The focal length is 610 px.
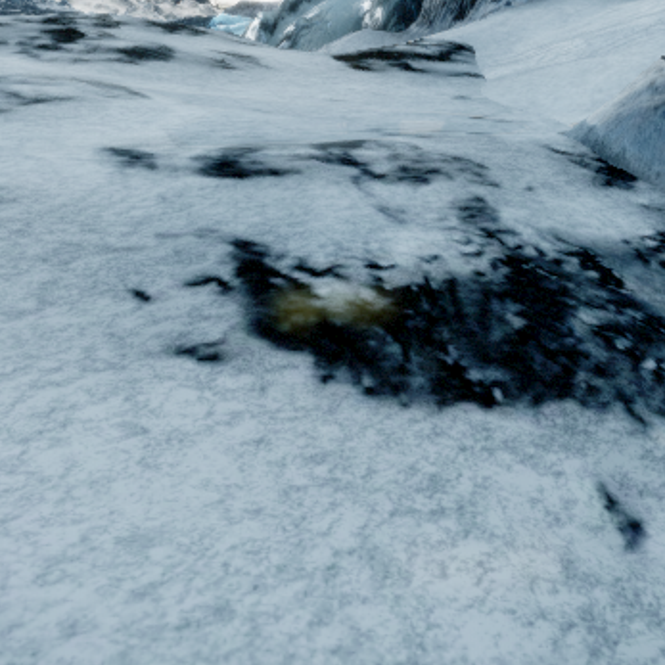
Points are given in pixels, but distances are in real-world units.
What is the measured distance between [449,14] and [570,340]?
10850 millimetres

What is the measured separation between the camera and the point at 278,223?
1902 millimetres

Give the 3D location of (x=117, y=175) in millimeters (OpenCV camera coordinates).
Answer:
(-728, -524, 2328)

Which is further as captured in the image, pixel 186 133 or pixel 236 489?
pixel 186 133

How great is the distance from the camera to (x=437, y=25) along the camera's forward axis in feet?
36.3

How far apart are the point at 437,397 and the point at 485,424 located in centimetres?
11

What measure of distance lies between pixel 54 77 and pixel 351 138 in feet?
7.45

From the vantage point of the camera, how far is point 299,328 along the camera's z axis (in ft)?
4.45

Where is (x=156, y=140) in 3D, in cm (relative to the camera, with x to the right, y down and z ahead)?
(-73, -79, 287)

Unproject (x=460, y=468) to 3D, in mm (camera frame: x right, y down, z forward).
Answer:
(234, 247, 1065)

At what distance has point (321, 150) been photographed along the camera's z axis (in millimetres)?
2612

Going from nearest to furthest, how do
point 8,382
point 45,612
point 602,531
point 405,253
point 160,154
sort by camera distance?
point 45,612 → point 602,531 → point 8,382 → point 405,253 → point 160,154

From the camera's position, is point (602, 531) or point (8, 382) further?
point (8, 382)

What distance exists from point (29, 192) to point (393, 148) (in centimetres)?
144

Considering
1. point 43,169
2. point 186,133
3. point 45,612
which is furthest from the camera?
point 186,133

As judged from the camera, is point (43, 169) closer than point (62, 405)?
No

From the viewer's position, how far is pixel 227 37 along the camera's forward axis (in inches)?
311

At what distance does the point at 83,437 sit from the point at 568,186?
2.34m

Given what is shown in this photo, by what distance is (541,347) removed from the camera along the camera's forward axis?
1.44 meters

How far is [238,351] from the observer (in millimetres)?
1271

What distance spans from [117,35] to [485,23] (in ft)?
16.5

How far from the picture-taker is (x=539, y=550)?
916 mm

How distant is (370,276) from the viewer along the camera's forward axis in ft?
5.21
